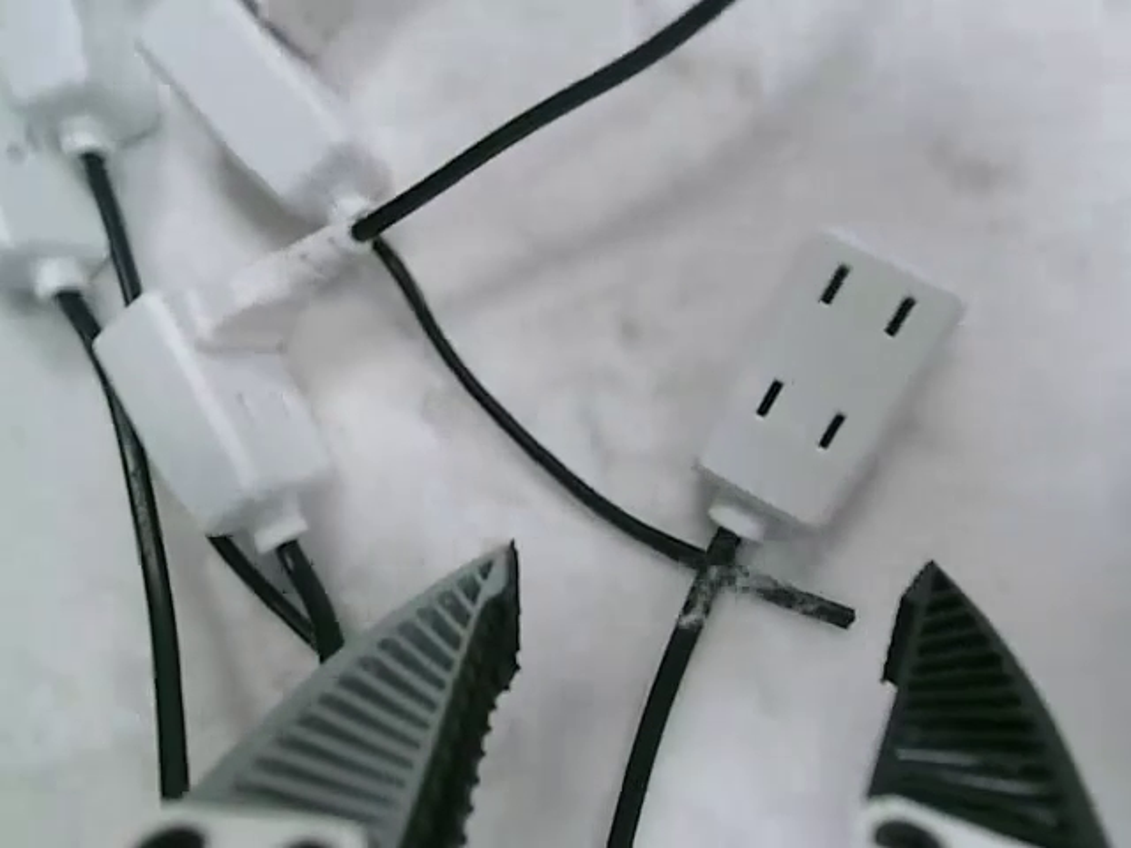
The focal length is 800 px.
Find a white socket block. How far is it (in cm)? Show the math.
Location: (225, 424)
Edges: (156, 293), (286, 540)
Apparent size = sqrt((286 - 156)**2 + (540 - 293)**2) = 279 px
Real size ~ 5.5 cm
Distance from the camera = focal length * real size / apparent size = 800 * 5.5 / 279 = 15.8 cm
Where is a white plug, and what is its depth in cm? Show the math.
Location: (854, 331)
Edges: (738, 532), (891, 266)
Apparent size = sqrt((891 - 738)**2 + (532 - 266)**2) = 307 px
Real size ~ 5.5 cm
Distance from the camera = focal length * real size / apparent size = 800 * 5.5 / 307 = 14.3 cm
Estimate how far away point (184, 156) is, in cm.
18.9
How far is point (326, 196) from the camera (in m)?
0.157
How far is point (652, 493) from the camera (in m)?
0.165
